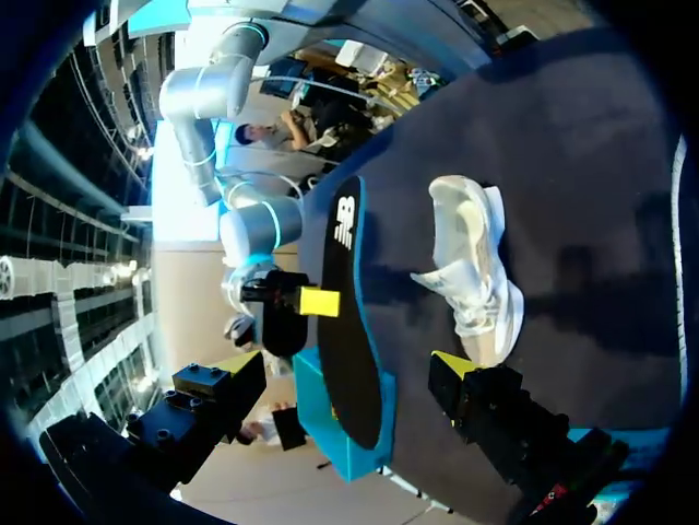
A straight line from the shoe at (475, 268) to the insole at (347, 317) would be 15.9 cm long.
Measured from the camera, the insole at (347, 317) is 18.9 cm away.
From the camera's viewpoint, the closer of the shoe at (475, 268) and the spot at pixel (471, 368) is the spot at pixel (471, 368).
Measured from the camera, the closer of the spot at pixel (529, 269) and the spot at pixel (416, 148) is the spot at pixel (529, 269).
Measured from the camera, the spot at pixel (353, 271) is 18.7 cm away.
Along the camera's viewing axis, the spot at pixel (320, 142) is 179.0 cm out.
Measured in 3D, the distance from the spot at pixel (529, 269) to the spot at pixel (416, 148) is 35.2 cm.
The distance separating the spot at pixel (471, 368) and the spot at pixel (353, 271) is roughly 12.7 cm.
